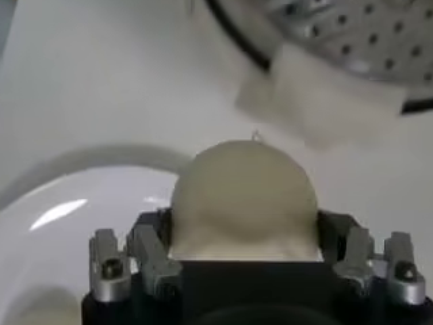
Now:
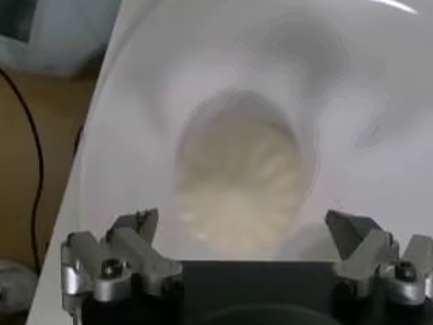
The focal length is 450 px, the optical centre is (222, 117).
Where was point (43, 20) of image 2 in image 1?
out of view
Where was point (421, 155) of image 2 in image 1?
hidden
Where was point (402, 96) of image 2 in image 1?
hidden
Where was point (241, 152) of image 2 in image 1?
out of view
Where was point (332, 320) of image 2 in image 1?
on the gripper
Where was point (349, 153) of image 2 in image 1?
hidden
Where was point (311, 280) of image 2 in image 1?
on the gripper
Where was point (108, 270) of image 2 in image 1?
on the gripper
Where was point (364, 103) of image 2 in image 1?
hidden
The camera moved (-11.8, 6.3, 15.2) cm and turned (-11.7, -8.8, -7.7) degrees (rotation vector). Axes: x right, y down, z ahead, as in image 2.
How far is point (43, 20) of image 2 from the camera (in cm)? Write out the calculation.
In image 1: out of view, so can't triangulate
Depth by eye ≈ 84.3 cm
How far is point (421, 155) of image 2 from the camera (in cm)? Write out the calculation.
In image 1: hidden, so can't triangulate
Depth by eye ≈ 28.7 cm
